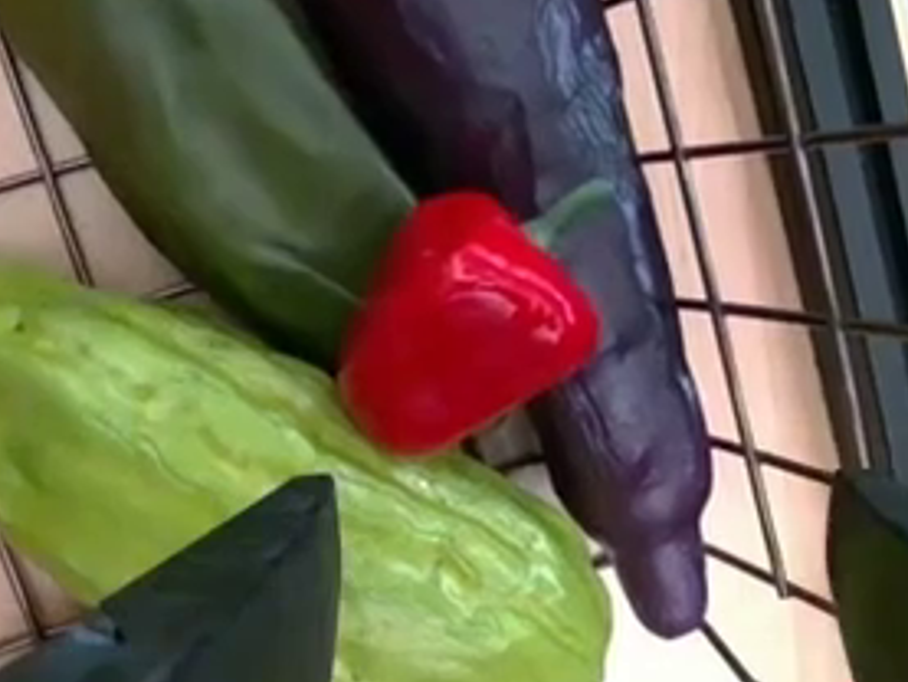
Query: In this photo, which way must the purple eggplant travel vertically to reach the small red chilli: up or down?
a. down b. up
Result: a
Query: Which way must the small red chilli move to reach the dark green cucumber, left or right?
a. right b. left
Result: b
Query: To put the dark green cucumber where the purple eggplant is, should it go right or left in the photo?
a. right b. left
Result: a
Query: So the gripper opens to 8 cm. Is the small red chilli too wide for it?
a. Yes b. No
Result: b
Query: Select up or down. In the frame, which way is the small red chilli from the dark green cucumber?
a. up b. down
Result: b
